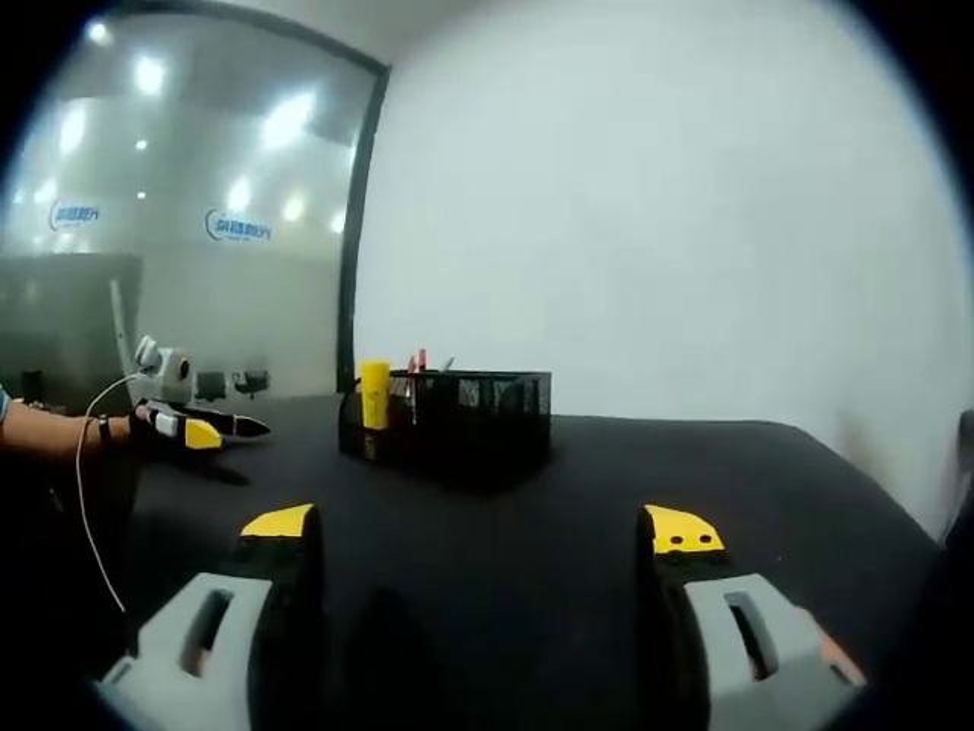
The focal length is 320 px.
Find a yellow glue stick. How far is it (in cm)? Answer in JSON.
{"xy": [373, 369], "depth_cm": 34.7}
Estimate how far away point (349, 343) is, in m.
1.072
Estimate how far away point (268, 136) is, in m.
0.726
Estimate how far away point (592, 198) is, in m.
0.589
